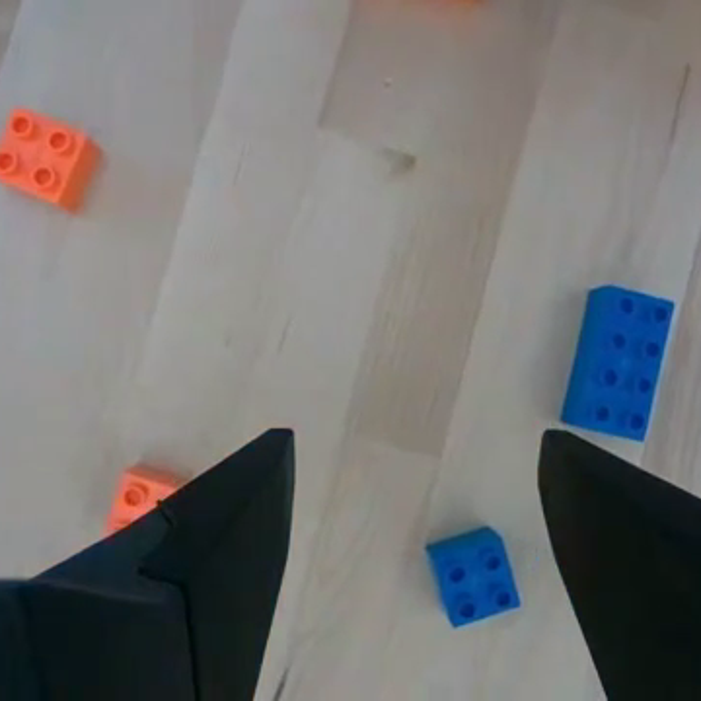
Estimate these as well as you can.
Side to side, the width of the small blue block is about 1.3 inches.
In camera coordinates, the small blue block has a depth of 10.6 inches.
